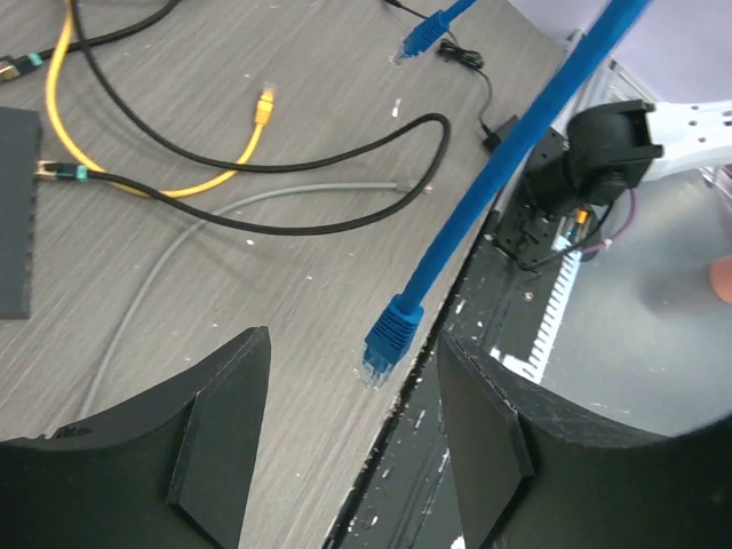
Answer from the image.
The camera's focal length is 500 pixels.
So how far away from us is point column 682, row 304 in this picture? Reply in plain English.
The distance between the lens and point column 682, row 304 is 65.6 cm.
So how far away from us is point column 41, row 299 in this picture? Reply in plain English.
The distance between the lens and point column 41, row 299 is 36.4 cm.
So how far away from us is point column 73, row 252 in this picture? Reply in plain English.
The distance between the lens and point column 73, row 252 is 38.2 cm.
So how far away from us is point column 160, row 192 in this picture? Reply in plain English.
The distance between the lens and point column 160, row 192 is 40.5 cm.
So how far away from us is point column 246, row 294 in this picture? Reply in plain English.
The distance between the lens and point column 246, row 294 is 42.9 cm.
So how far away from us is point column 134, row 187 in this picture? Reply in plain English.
The distance between the lens and point column 134, row 187 is 40.0 cm.
